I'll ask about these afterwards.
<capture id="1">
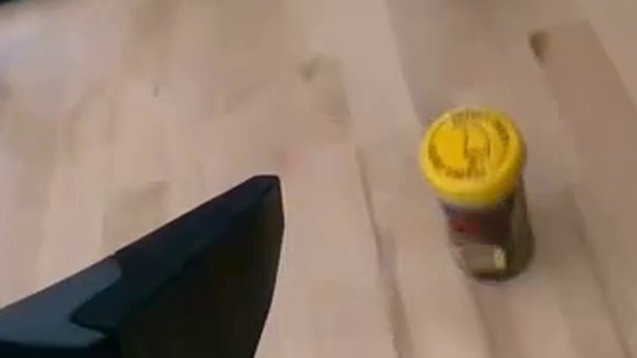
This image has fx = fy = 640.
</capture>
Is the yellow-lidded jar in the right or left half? Right.
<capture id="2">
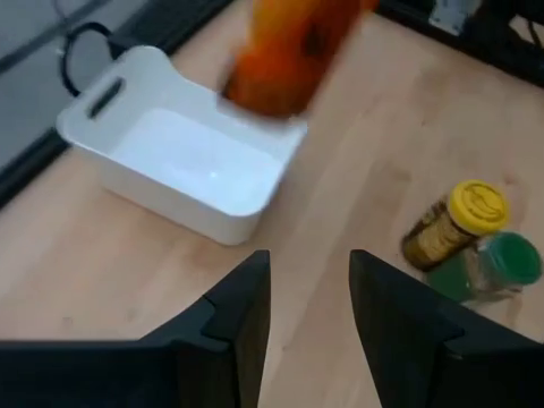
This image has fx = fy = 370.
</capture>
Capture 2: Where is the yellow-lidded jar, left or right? Right.
